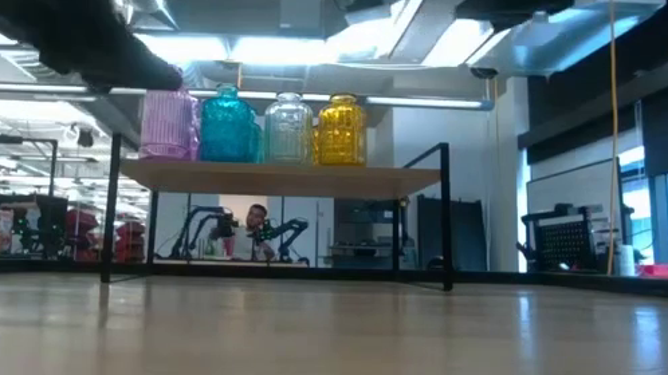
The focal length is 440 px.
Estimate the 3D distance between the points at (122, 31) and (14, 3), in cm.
8.2
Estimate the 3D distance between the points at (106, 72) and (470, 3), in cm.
31.4
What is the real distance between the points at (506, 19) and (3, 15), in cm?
41.1
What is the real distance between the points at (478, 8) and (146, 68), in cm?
29.1
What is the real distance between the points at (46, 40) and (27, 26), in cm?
1.6
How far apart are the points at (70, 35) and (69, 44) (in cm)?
0.6
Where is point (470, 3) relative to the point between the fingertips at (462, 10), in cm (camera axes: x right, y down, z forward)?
0.4, -0.2, -0.8
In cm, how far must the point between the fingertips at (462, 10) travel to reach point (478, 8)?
1.4
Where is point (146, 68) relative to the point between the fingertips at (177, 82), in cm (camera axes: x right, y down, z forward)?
-1.9, -0.6, -1.4
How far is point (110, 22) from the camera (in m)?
0.305
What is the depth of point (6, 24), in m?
0.238
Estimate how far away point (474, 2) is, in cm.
38.6
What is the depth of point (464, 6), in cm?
38.8
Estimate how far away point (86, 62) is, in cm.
30.4
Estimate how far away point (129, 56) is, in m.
0.314
